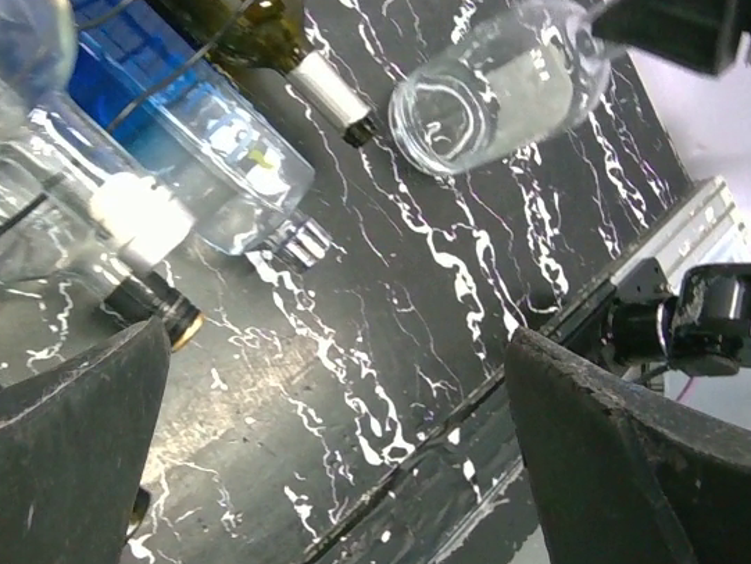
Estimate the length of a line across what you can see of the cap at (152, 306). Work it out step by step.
True span ≈ 4.5 cm
Edge pixels: (121, 282), (190, 336)
Span in the image = √((190 - 121)² + (336 - 282)²) = 88 px
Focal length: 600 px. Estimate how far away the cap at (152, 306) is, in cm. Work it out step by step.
Depth = focal length · true span / span in the image = 600 · 4.5 / 88 = 30.7 cm
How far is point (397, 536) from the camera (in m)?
0.443
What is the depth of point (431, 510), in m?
0.460
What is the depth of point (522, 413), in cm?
13.0
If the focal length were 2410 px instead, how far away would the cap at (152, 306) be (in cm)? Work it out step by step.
Depth = focal length · true span / span in the image = 2410 · 4.5 / 88 = 123.2 cm
